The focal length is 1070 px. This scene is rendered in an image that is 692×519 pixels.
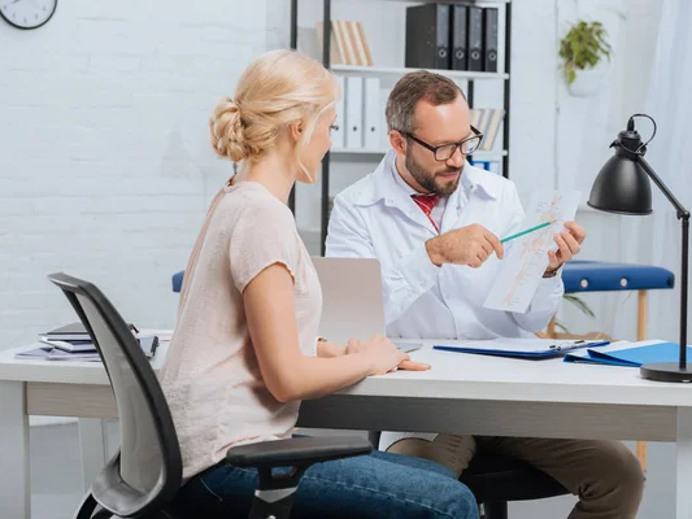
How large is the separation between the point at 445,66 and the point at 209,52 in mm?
1077

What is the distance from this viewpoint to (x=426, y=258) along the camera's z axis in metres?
2.51

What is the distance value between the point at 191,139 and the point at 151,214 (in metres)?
0.39

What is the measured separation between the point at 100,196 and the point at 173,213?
0.33m

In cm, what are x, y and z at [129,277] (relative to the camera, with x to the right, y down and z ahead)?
(-97, 8, 478)

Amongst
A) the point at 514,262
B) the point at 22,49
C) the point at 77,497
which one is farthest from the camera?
the point at 22,49

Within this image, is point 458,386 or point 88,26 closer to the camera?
point 458,386

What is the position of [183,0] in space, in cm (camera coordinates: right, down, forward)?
(-73, -116, 478)

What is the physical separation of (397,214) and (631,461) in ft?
2.87

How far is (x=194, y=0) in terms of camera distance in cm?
480

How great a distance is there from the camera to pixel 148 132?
4.75 meters

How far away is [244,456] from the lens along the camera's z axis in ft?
4.90

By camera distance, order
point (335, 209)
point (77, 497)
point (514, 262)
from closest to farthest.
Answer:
point (514, 262) < point (335, 209) < point (77, 497)

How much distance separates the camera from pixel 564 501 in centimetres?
367

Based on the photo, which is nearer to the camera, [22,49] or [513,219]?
[513,219]

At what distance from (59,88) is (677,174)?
288 centimetres

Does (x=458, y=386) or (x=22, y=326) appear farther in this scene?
(x=22, y=326)

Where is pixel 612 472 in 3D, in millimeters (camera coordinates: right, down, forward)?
(564, 453, 2266)

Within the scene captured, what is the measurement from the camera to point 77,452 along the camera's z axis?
4.25m

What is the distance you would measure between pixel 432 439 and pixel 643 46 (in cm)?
373

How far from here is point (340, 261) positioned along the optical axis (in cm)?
213

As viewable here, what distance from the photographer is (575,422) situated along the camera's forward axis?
195cm

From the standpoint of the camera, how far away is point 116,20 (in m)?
4.66
